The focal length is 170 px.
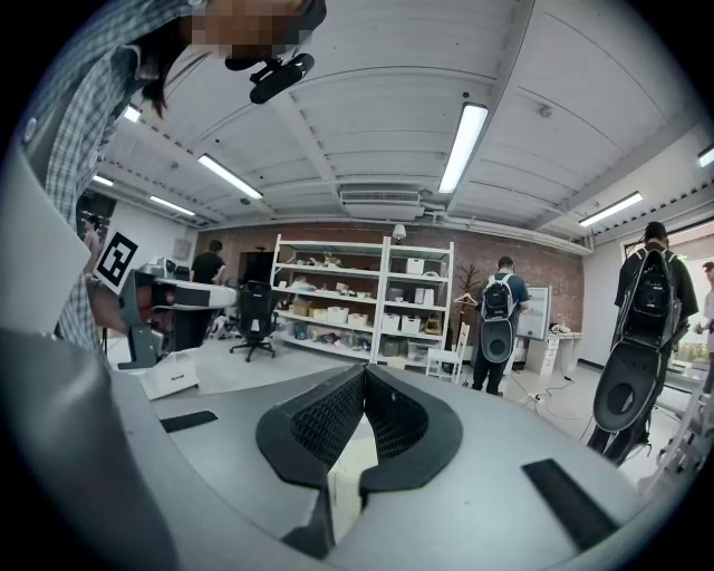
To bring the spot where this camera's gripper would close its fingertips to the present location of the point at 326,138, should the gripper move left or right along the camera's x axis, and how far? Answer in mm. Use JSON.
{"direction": "left", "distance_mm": 467}

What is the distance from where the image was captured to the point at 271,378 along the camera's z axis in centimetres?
160.9

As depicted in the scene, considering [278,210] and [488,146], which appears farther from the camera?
[278,210]

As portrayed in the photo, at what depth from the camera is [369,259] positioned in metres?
3.10

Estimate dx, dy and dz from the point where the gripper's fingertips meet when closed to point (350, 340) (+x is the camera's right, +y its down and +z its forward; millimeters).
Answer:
(-228, 860, 2516)

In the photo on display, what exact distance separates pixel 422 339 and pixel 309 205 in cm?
343.5

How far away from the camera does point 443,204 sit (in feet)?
8.81

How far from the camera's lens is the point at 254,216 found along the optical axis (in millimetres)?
3797

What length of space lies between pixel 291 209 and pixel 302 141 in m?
2.29

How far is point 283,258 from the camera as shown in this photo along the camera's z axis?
3387mm

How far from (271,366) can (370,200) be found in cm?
279.4

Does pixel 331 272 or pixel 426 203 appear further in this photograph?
pixel 331 272

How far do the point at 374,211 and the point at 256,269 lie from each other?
8.544 ft

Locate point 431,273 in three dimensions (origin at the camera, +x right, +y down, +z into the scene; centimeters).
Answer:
(99.5, -15.7, 244.9)

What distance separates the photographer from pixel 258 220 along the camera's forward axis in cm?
370.7

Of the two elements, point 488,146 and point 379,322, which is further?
point 379,322

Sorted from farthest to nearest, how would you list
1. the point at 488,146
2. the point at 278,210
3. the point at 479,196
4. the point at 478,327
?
the point at 278,210, the point at 478,327, the point at 479,196, the point at 488,146

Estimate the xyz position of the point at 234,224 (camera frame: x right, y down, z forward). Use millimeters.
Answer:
(-3643, -1660, 3855)

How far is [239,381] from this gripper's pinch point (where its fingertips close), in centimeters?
206.3

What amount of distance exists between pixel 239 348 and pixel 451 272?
3.38m

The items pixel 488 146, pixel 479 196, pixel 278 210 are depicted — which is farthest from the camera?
pixel 278 210

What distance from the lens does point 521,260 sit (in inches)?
100.82

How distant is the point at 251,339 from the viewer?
6.332 feet

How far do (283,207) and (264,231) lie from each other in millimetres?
761

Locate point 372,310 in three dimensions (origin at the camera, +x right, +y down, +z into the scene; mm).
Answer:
(119, 477, 2997)

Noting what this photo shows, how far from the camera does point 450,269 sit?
223.3 centimetres

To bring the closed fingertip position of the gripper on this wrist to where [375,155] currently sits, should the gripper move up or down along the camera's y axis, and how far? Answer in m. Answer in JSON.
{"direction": "up", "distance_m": 1.719}
